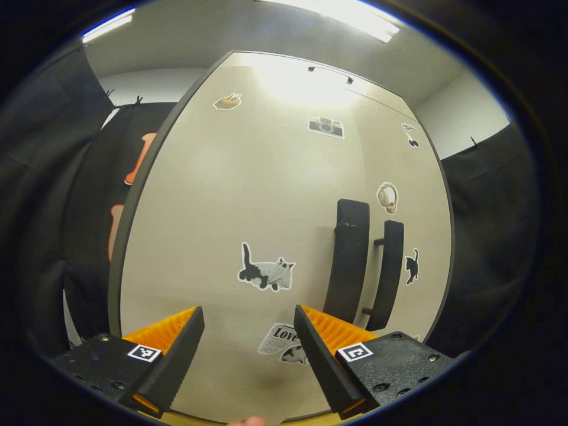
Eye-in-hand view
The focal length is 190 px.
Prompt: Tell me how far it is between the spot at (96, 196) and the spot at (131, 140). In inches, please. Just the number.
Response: 13.3

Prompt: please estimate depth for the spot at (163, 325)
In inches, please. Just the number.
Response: 3.2

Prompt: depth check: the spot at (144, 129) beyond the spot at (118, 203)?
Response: Yes

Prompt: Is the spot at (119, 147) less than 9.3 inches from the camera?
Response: No

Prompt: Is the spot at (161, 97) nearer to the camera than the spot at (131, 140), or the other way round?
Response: spot at (131, 140)

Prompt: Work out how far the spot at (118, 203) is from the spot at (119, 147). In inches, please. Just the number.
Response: 12.8

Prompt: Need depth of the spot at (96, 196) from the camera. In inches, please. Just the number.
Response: 19.4

